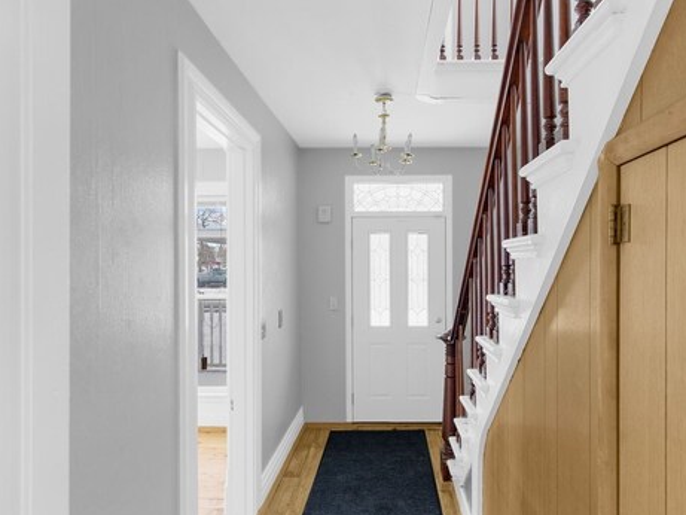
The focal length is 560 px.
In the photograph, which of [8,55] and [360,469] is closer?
[8,55]

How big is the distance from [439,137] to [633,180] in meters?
3.47

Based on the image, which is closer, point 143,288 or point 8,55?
point 8,55

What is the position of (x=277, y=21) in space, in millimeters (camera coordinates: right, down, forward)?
(-267, -972, 2359)

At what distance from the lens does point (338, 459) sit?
4.07 meters

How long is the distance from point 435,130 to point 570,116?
296cm

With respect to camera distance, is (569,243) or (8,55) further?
(569,243)

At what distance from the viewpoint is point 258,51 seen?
2680mm

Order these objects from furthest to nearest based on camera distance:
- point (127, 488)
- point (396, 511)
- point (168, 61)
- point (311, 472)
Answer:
point (311, 472), point (396, 511), point (168, 61), point (127, 488)

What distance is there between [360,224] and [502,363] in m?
3.05

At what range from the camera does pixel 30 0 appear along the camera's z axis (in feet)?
3.78

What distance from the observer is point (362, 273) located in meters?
4.92

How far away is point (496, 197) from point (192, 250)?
1.19 metres

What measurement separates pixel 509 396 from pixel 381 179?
3173 mm

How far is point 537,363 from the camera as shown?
1.67 m

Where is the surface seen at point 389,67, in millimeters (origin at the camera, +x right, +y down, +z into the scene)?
(237, -961, 2868)

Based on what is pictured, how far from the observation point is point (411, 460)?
4.01 meters

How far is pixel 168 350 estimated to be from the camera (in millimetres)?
1947

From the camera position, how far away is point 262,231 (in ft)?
11.1

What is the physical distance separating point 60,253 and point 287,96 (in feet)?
7.81

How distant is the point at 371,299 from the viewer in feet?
16.2

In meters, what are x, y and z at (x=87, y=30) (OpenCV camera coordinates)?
(-0.63, -0.56, 1.45)

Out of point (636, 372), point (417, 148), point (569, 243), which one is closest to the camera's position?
point (636, 372)
